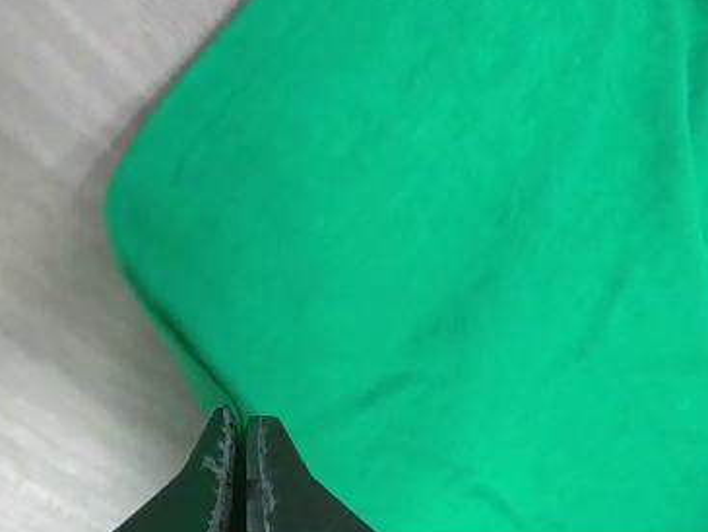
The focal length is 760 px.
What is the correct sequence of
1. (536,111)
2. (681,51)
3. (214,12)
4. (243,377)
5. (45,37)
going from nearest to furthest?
(45,37) → (214,12) → (243,377) → (536,111) → (681,51)

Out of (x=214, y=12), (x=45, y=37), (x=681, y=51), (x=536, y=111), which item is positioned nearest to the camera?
(x=45, y=37)

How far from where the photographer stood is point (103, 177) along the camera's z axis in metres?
0.194

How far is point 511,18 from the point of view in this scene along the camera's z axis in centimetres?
24.8

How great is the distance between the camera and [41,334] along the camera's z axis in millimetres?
194

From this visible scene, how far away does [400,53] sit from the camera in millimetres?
231

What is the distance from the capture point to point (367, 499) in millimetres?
259

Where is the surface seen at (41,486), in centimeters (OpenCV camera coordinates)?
(-8.8, 6.2, 20.2)

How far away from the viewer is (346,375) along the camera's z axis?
0.802 feet

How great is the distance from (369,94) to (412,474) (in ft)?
0.425

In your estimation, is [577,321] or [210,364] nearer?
[210,364]

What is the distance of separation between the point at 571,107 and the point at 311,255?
0.105 meters

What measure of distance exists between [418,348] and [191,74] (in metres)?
0.114

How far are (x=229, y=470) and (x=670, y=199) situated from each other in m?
0.241

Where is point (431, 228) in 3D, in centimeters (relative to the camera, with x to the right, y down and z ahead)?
(2.4, -1.2, 25.0)

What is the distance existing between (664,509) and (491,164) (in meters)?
0.191

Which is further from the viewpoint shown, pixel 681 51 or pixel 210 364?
pixel 681 51

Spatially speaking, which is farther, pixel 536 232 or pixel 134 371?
pixel 536 232

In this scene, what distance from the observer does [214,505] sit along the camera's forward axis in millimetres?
93

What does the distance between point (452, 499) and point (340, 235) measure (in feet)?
0.371

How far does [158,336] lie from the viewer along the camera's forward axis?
211 mm

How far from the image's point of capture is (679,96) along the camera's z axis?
0.958ft

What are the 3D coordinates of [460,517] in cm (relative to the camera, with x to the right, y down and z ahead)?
(4.0, 9.4, 28.4)
